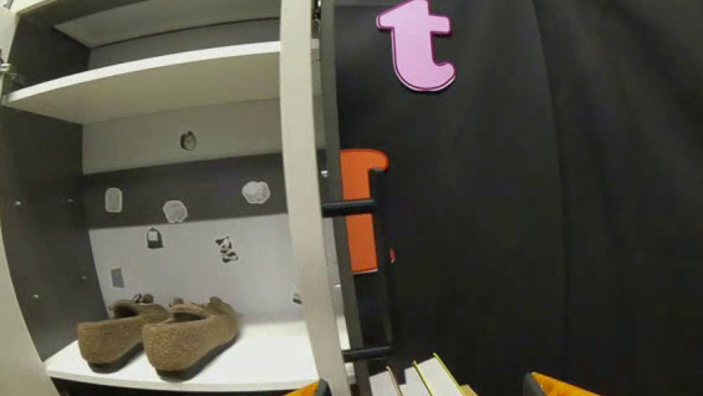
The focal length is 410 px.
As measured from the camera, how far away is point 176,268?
723 mm

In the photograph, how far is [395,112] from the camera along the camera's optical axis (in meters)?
0.85

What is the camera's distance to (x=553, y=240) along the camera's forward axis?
0.88 m

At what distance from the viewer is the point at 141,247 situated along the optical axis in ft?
2.34

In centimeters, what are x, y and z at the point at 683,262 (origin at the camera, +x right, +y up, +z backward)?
(65.6, -15.2, -57.9)

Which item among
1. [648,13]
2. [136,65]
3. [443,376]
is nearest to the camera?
[136,65]

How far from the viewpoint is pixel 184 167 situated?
0.72 metres

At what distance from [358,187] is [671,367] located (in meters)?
0.83

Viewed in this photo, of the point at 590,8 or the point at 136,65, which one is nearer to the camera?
the point at 136,65

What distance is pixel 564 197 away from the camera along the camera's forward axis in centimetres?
90.2

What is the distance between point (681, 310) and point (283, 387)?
2.516 ft

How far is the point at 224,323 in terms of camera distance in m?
0.59

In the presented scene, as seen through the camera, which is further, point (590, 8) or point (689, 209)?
point (590, 8)

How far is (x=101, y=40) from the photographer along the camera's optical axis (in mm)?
629

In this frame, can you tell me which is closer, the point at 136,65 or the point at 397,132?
the point at 136,65

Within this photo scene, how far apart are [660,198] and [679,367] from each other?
430mm

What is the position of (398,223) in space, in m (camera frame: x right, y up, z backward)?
(0.102, -0.063, -0.851)

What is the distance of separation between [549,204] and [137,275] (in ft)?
3.11

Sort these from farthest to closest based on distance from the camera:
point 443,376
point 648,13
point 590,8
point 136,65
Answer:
point 590,8 → point 648,13 → point 443,376 → point 136,65

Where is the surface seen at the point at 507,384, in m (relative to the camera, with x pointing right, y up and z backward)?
(0.383, -0.554, -0.867)

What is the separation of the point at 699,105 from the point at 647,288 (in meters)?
0.46

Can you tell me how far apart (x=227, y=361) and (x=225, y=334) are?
0.212 ft

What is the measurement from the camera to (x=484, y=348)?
2.829 ft
